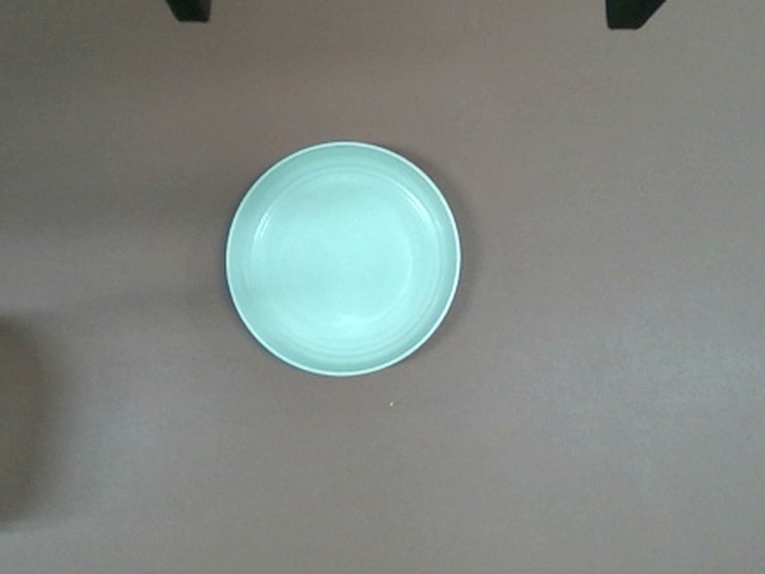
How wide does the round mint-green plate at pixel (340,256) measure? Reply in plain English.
About 188 mm, judging by the image.

